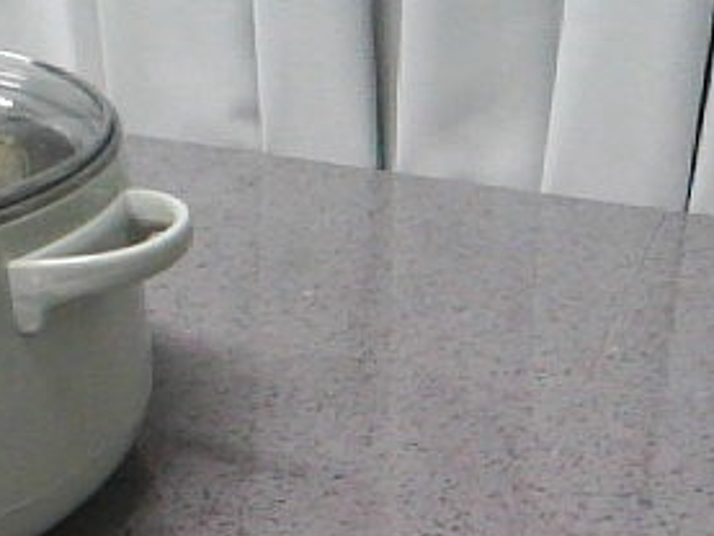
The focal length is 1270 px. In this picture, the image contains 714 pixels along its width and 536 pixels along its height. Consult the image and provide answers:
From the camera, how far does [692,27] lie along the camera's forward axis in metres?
0.744

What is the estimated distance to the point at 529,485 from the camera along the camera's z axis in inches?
19.62

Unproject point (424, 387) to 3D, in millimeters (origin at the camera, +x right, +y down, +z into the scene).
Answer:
(30, 54, 572)

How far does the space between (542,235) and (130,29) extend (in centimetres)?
32.7

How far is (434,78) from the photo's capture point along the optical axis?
32.11 inches

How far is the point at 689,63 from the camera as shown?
0.753m

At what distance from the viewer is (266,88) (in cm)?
85.4

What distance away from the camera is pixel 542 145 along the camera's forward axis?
81.5 cm

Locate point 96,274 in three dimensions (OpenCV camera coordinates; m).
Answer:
(-0.079, 0.002, 0.386)

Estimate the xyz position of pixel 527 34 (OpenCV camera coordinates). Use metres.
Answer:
(0.104, -0.142, 0.795)

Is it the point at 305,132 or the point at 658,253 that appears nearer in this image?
the point at 658,253

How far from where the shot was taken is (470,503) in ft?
1.594

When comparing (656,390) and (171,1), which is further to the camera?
(171,1)

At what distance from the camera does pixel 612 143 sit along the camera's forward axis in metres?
0.790

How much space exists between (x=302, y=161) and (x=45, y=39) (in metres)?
0.211

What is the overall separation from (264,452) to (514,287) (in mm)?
210

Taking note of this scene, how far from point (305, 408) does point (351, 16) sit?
342 mm

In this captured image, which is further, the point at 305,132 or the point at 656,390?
the point at 305,132

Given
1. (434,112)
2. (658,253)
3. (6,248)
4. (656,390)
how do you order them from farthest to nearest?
(434,112) → (658,253) → (656,390) → (6,248)

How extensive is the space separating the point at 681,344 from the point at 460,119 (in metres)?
0.260

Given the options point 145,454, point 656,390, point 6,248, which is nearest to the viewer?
point 6,248

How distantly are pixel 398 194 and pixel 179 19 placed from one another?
0.198m

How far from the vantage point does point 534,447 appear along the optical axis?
52.7 cm
